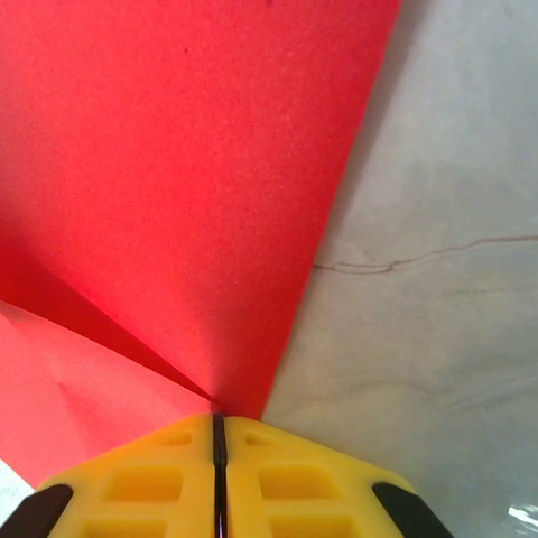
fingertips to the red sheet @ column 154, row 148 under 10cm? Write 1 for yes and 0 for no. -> 1
